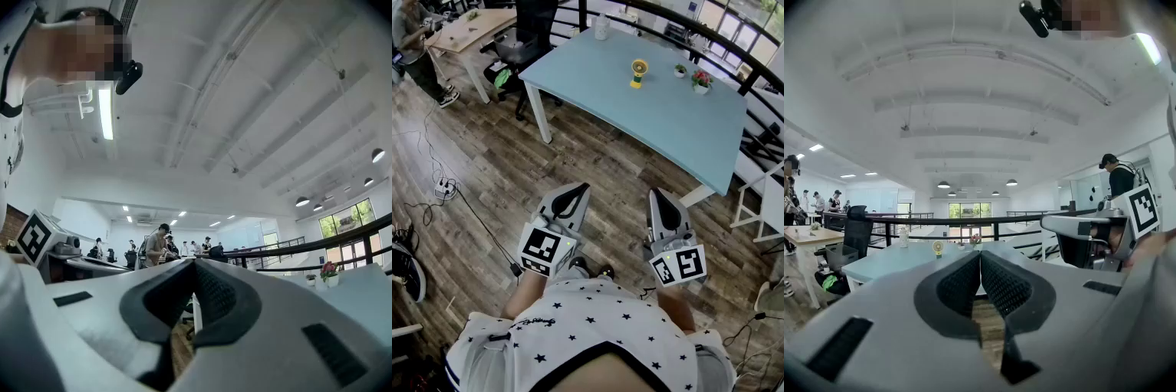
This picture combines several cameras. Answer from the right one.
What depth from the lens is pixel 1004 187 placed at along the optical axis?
7646mm

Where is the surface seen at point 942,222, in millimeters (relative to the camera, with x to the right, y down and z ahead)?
(-432, 310, 1295)

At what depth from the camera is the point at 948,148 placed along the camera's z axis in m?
4.37

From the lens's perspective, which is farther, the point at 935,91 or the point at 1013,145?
the point at 1013,145

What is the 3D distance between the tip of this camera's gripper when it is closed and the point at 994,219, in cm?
131.0

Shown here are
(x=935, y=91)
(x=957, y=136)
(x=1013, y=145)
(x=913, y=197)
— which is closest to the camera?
(x=935, y=91)

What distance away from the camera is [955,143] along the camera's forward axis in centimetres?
405.2

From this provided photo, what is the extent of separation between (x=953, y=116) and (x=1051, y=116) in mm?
2637

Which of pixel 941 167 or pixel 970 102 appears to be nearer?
pixel 970 102

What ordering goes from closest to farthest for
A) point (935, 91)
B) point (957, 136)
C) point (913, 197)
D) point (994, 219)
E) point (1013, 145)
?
point (994, 219) → point (935, 91) → point (957, 136) → point (1013, 145) → point (913, 197)

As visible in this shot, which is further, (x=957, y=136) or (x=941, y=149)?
(x=941, y=149)

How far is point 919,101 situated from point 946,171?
3.84 metres

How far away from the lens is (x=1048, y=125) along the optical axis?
2.94 meters

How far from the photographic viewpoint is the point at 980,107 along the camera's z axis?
2.45 meters

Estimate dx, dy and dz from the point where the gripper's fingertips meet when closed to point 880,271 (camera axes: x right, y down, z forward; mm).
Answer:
(-560, 376, 348)

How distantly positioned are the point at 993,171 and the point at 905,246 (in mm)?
5509

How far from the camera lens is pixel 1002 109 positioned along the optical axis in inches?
98.90

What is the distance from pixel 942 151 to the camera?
4487mm

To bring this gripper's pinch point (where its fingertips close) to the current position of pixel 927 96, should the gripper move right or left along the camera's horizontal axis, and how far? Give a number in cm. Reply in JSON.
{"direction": "left", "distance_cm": 114.5}

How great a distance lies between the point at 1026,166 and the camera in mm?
5905

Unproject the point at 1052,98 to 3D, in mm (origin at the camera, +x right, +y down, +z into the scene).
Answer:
(1709, -2266, 1968)

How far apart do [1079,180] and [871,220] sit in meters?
6.60

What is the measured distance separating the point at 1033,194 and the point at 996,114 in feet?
13.50

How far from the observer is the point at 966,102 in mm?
2086

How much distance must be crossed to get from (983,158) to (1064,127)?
325.8 cm

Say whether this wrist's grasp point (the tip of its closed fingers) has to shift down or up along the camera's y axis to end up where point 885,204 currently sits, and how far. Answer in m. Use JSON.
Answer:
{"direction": "down", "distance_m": 0.382}

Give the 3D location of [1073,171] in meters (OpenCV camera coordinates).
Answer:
(3.310, -0.849, 3.439)
